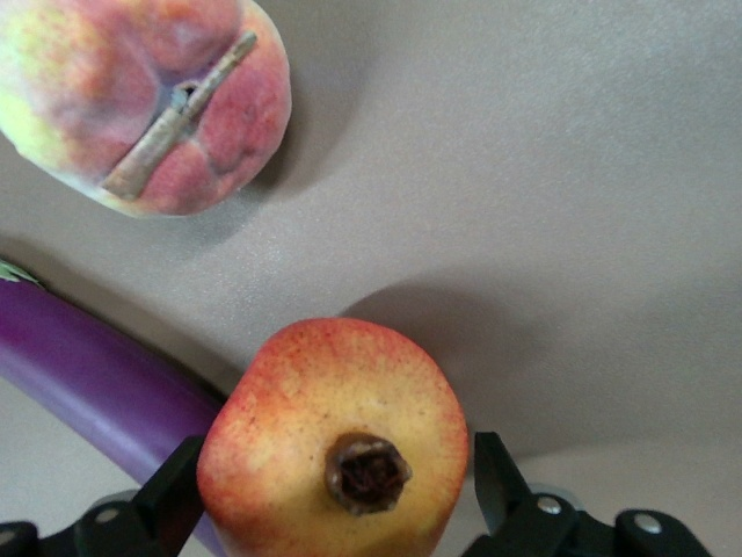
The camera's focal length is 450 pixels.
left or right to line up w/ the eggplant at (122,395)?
left
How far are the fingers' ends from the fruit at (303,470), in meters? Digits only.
0.068
